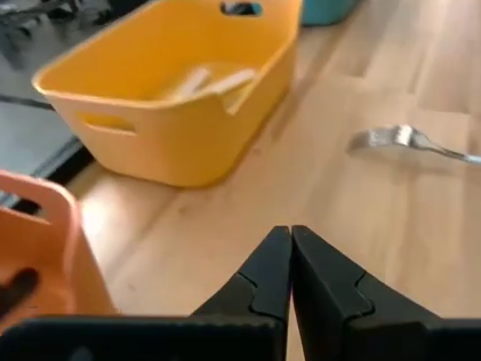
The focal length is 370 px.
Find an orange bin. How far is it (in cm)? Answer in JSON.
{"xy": [161, 137], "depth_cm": 22.3}
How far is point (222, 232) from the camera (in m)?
0.23
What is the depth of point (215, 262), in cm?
21.8
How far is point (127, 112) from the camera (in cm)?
21.3
